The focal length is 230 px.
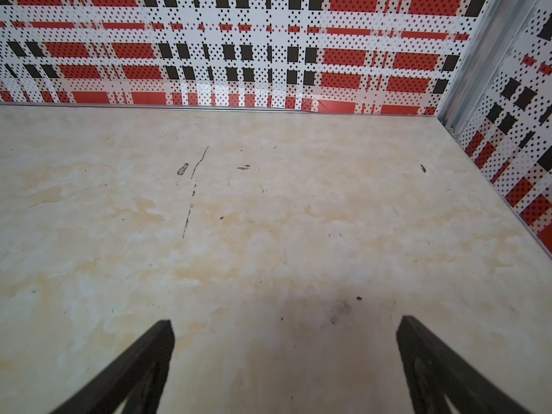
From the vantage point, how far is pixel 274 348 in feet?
0.54

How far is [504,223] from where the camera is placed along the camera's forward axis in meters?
0.23

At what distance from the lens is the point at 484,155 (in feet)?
1.16

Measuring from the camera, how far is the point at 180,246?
0.22 meters

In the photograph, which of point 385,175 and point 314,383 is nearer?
point 314,383

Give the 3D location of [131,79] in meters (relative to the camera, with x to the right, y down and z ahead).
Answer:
(-0.270, -0.224, 0.437)

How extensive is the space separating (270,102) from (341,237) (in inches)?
12.34

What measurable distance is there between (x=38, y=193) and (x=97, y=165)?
0.206 ft

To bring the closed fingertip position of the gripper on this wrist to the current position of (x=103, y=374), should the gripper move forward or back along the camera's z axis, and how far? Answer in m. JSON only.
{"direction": "back", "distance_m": 0.027}

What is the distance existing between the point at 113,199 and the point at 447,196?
0.38 m

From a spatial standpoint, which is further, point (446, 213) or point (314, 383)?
point (446, 213)

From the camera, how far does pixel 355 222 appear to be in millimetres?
237

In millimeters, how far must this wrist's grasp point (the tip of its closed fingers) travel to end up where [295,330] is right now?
86

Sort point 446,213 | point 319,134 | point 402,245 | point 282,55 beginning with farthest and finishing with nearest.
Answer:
1. point 282,55
2. point 319,134
3. point 446,213
4. point 402,245

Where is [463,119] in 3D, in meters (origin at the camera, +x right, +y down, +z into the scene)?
(0.323, -0.141, 0.386)

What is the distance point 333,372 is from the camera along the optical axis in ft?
0.51

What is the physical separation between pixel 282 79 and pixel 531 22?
0.34 m

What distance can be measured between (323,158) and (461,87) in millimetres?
275

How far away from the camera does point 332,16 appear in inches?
13.59

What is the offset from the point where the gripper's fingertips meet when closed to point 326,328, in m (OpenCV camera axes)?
(0.036, 0.036, 0.077)

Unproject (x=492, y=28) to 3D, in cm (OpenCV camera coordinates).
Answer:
(30.8, -23.8, 31.4)

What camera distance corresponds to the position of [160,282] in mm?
198

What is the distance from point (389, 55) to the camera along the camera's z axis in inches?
14.47

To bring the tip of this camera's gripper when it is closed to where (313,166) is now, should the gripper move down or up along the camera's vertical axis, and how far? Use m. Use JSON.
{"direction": "up", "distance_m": 0.097}

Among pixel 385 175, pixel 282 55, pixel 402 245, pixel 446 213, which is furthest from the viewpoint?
pixel 282 55

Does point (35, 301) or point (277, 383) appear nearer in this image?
point (277, 383)

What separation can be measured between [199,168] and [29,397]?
0.726 ft
